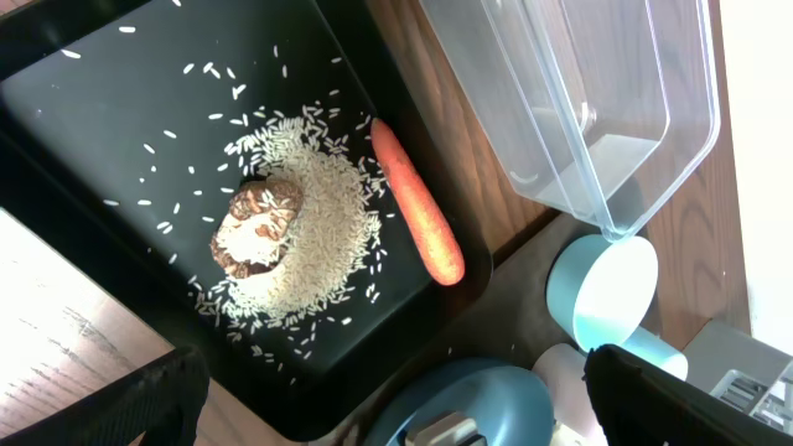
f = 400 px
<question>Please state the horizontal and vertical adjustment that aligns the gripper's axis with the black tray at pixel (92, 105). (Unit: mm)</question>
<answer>152 millimeters left, 38 millimeters up</answer>
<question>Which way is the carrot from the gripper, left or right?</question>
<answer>right</answer>
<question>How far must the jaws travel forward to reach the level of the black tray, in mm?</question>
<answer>132 millimeters</answer>
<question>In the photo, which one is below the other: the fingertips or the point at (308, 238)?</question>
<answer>the fingertips</answer>
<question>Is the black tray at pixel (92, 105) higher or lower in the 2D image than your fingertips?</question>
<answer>higher</answer>
